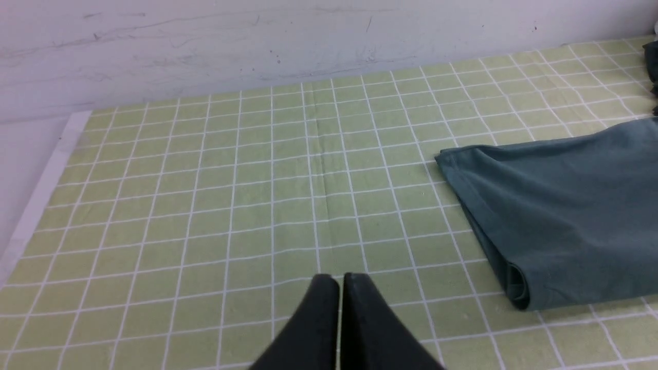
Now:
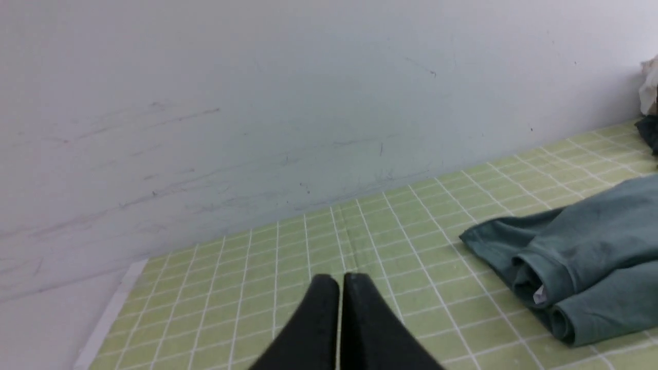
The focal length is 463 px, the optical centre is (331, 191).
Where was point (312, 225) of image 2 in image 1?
[279, 106]
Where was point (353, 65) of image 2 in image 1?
out of view
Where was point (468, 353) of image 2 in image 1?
[421, 299]
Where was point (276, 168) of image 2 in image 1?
[245, 30]
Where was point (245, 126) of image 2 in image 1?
out of view
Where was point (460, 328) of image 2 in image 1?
[418, 268]
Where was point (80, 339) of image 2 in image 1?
[17, 204]
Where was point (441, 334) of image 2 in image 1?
[398, 271]
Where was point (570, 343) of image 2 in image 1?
[522, 309]
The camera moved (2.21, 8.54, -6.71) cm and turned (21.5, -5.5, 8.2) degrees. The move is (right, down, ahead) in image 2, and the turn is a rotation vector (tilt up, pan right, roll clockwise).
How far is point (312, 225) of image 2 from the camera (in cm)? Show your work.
In image 1: (279, 106)
Lens distortion: small
With the camera's turn undone = (279, 106) rotated by (-21.5, 5.5, -8.2) degrees = (325, 286)
Parallax in y = 286 − 225 = 61 px
Pixels from centre = 286 − 191 = 95 px
Depth = (focal length × move down − pixels from centre × move ahead) / parallax = (463 × 8.54 − 95 × (-6.71)) / 61 = (3954.02 − (-637.45)) / 61 = 4591.47 / 61 = 75.3 cm
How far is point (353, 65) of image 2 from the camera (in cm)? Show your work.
In image 1: out of view, so can't triangulate
Estimated depth ≈ 73.9 cm
